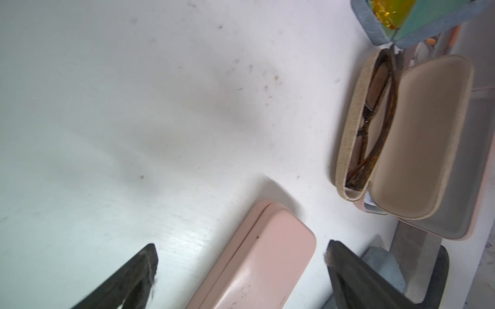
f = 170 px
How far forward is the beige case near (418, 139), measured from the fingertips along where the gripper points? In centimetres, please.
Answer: 10.1 centimetres
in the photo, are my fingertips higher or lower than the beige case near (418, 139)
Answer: lower
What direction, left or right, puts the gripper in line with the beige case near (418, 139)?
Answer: right
